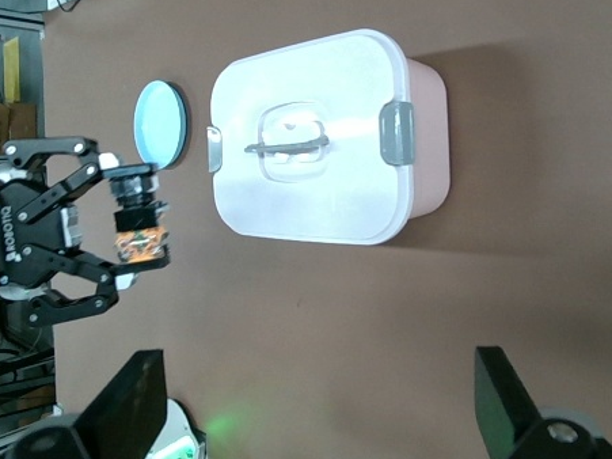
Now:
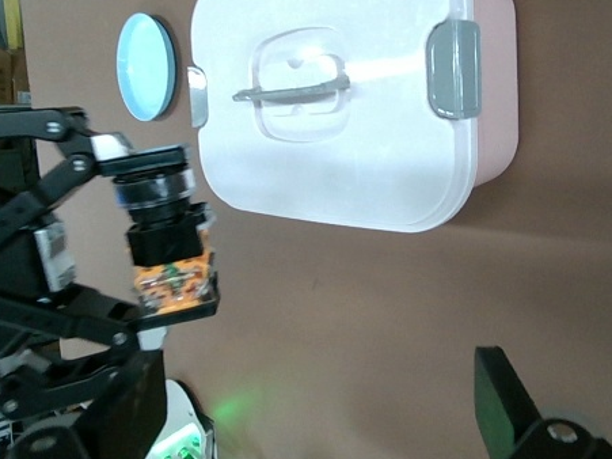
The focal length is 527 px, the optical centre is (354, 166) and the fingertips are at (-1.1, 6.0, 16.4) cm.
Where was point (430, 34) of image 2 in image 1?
[382, 110]
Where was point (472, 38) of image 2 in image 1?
[408, 113]
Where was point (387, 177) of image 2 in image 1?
[353, 205]
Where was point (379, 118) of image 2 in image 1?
[348, 165]
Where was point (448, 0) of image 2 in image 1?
[393, 88]
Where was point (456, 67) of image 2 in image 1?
[398, 131]
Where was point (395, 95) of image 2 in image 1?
[360, 149]
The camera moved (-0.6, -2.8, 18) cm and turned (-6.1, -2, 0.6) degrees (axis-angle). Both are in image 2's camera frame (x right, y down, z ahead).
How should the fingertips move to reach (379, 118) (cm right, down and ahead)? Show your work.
Match in image 1: (348, 165)
Lens distortion: small
Without the rotation = (348, 165) rotated by (6.1, 2, -0.6) degrees = (366, 109)
Shift in x = 366 - 379 = -13 px
Pixels from centre = 366 - 354 = 12 px
Depth = (focal length * move right - pixels from centre * move ahead) / shift = (527 * (-0.6) - 12 * 18) / (-13) = (-316.2 - 216) / (-13) = -532.2 / (-13) = 40.9 cm
Right of the camera = (x - centre x) * depth / focal length = (379 - 354) * 40.9 / 527 = 1.9 cm
Down from the camera = (y - centre y) * depth / focal length = (118 - 166) * 40.9 / 527 = -3.7 cm
Offset = (right, down, depth) - fingertips = (1.9, -3.7, 40.9) - (-1.1, 6.0, 16.4) = (3.0, -9.7, 24.5) cm
Would closing now pinch that exact spot? no
